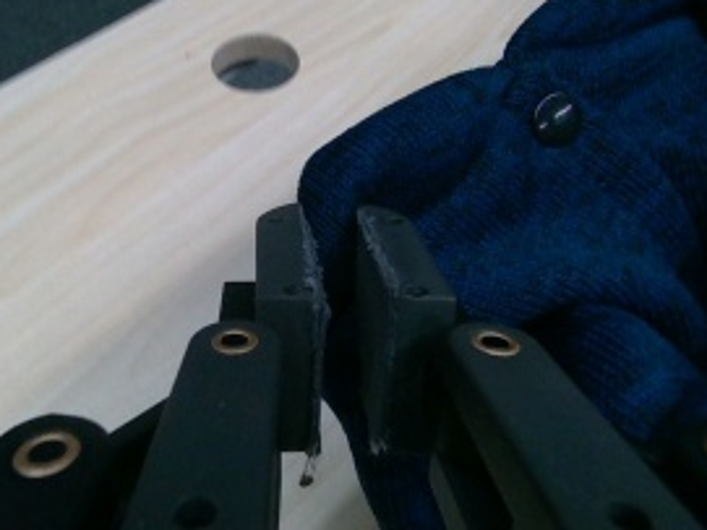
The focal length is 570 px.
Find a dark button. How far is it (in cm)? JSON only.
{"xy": [551, 116], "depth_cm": 11.4}
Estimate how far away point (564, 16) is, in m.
0.139
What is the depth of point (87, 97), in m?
0.307
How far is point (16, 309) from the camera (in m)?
0.235
